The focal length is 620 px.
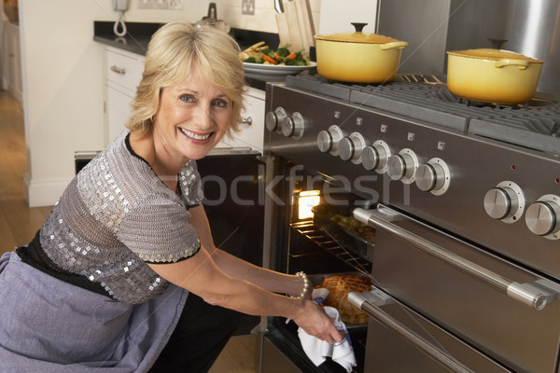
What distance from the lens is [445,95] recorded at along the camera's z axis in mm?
1442

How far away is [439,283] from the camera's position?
1.21 meters

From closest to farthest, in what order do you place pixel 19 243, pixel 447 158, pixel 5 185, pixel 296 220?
pixel 447 158 < pixel 296 220 < pixel 19 243 < pixel 5 185

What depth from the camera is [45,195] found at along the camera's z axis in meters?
3.50

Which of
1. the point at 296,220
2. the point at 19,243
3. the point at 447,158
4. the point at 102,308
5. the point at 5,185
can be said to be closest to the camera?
the point at 447,158

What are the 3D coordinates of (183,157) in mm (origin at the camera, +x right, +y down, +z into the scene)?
(-213, -65, 1375)

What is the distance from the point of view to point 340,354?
1454 millimetres

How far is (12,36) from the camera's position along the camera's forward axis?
667cm

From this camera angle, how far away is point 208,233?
1.62m

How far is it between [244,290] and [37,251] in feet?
1.51

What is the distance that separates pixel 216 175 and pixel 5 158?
3.07m

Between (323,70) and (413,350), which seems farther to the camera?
(323,70)

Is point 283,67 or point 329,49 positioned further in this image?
point 283,67

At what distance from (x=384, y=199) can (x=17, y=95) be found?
6.21 meters

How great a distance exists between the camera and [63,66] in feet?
11.1

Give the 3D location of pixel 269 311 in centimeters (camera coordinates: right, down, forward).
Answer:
(-2, 28, 138)

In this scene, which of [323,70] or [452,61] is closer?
[452,61]

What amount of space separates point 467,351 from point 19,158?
12.9 feet

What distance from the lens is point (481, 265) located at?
110 cm

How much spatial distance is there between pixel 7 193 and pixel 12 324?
103 inches

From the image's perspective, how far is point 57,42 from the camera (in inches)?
132

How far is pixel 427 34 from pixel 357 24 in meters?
0.43

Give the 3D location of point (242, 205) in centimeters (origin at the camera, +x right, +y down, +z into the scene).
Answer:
(-11, 6, 185)
